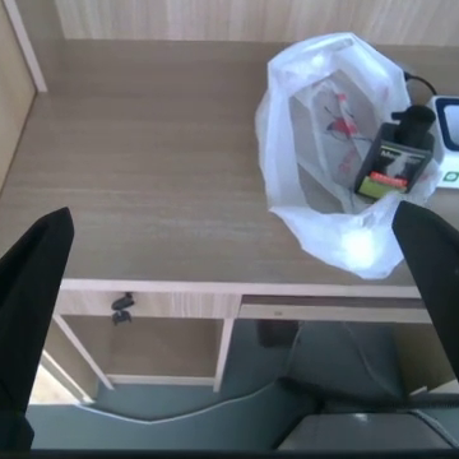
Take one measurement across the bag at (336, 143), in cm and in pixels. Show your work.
Real size ~ 30.1 cm
Endpoints: (299, 43), (387, 276)
Size in the image = sqrt((387 - 299)**2 + (276 - 43)**2) = 249 px
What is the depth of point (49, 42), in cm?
64.0
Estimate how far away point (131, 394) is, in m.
1.062
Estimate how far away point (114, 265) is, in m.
0.478
